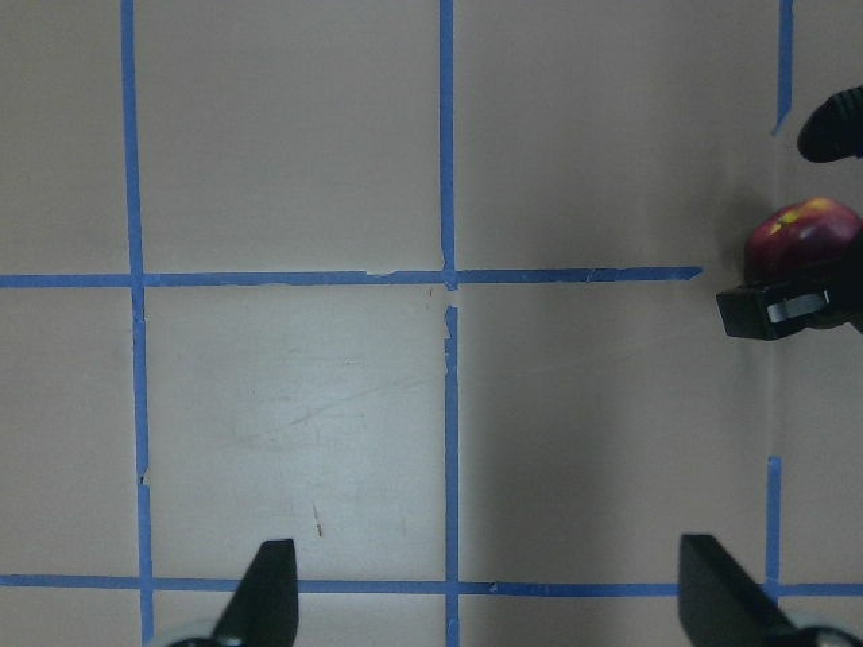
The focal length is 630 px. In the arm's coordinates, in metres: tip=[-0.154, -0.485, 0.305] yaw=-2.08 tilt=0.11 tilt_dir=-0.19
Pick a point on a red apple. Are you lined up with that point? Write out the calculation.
Red apple: pixel (811, 232)
Where the gripper would land: (470, 397)
Error right in the image ~ 0.214 m
Error up in the image ~ 0.108 m
Image right, in the arm's axes = (cos(yaw), sin(yaw)) = (cos(-2.08), sin(-2.08)) = (-0.487, -0.873)
Image up, in the arm's axes = (-sin(yaw), cos(yaw)) = (0.873, -0.487)
Move = error right * image right + error up * image up = 0.214 * (-0.487, -0.873) + 0.108 * (0.873, -0.487) = (-0.010, -0.239) m
Goal = tip + move = (-0.154, -0.485) + (-0.010, -0.239) = (-0.164, -0.724) m
Length of the move = sqrt((-0.010)**2 + (-0.239)**2) = 0.239 m
Lined up (within 0.02 m)? 0.239 >= 0.02, so no
